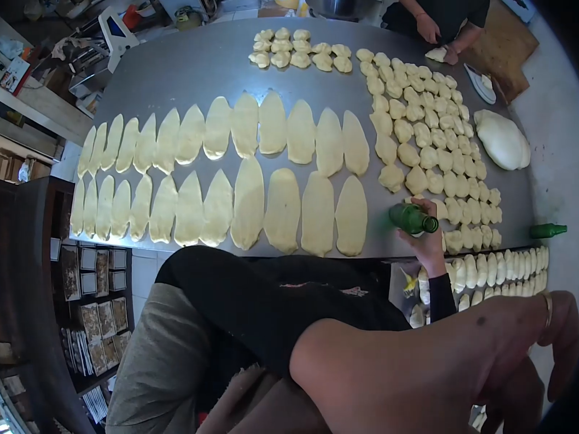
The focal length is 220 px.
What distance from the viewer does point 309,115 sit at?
0.54 m

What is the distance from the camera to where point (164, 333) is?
151 millimetres

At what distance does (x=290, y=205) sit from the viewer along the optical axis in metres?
0.52

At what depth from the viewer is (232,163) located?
20.65 inches

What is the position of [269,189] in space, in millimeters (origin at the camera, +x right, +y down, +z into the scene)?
(-46, -65, 519)

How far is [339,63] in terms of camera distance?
0.54m

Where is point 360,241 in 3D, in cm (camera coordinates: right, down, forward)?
(16.6, 5.7, 50.1)

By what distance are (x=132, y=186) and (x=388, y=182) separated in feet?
2.23

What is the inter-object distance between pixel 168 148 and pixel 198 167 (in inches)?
4.66

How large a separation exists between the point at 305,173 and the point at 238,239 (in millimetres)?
221

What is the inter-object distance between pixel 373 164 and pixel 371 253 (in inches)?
8.60

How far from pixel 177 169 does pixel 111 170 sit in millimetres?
244

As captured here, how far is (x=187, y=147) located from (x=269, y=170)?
9.09 inches

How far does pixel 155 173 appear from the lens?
0.51 metres

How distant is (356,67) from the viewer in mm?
561

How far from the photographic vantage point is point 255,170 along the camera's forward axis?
20.67 inches

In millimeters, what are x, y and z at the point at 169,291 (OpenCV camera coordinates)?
(-116, 74, 187)

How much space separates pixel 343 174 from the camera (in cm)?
52.4
